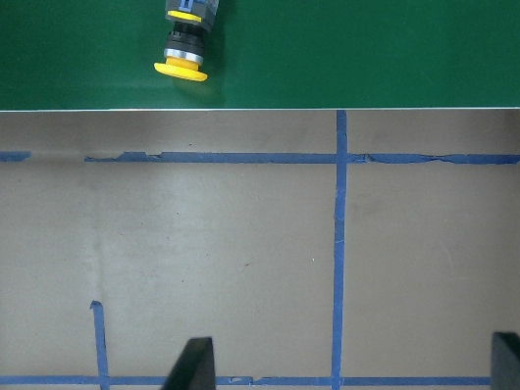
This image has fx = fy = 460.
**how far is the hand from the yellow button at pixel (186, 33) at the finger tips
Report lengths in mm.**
268 mm away.

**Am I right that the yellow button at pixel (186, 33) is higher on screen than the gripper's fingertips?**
Yes.

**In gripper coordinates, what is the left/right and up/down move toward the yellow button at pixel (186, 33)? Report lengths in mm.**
Go 109 mm left and 146 mm up.

